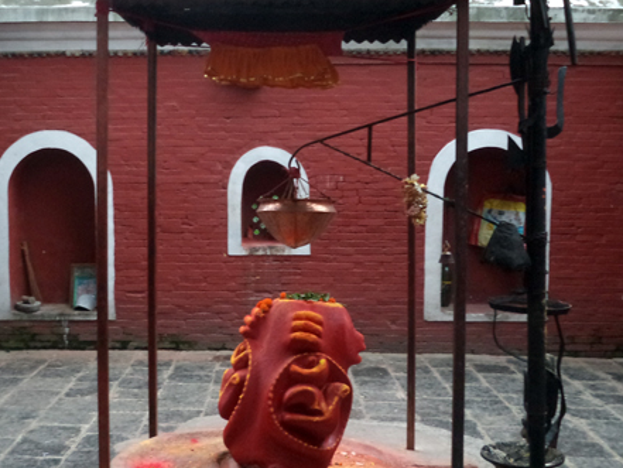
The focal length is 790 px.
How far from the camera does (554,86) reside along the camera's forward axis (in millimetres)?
8653

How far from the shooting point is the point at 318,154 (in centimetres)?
852

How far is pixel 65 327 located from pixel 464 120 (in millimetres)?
5932

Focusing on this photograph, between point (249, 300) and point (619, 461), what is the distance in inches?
160

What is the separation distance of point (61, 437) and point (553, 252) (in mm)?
5447

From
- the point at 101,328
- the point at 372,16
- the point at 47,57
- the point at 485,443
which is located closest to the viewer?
the point at 101,328

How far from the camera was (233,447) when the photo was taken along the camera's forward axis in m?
4.57

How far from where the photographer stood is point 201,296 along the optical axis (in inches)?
336

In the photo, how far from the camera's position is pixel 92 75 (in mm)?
8361

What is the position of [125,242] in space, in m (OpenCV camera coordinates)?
(-2.04, 0.09, 8.49)

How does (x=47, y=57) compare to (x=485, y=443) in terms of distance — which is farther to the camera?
(x=47, y=57)

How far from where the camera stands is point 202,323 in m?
8.59

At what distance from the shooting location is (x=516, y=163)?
13.7 feet

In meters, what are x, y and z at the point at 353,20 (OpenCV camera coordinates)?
(0.26, -1.34, 4.93)

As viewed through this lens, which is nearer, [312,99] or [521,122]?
[521,122]

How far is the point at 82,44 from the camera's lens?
27.2 ft

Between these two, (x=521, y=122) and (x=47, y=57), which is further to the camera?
(x=47, y=57)

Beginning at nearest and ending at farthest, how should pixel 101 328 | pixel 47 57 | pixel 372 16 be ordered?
pixel 101 328
pixel 372 16
pixel 47 57

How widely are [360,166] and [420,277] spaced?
136 centimetres

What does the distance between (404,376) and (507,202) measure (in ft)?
8.37

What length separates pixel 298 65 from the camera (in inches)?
197

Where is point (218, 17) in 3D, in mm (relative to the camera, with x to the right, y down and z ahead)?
(-596, -1381, 4948)

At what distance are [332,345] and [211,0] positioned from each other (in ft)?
6.58
